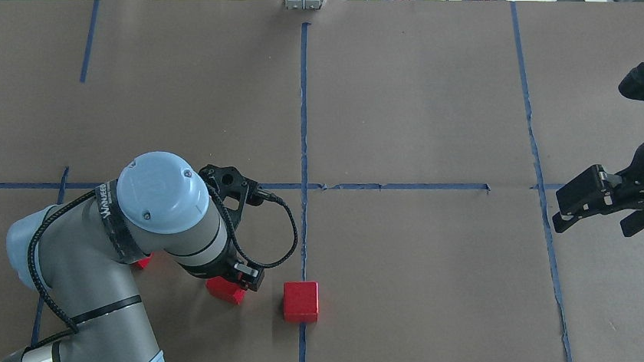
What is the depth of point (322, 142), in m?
0.93
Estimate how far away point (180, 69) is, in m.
0.98
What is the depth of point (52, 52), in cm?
98.7
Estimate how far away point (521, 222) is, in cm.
88.0
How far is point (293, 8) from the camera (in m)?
1.02
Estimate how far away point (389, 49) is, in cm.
99.9
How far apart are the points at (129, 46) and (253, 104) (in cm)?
26.6
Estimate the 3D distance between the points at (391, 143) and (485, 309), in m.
0.32
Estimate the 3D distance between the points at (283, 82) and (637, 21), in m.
0.69
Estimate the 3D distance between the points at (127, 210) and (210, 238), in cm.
10.9
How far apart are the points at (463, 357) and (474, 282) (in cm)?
12.0
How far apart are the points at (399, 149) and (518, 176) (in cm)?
20.6
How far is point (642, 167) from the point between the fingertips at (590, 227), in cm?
12.8
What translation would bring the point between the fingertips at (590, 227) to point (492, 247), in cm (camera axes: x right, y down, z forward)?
-3.9, 2.2, 23.1
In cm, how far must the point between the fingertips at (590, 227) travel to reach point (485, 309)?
23.6
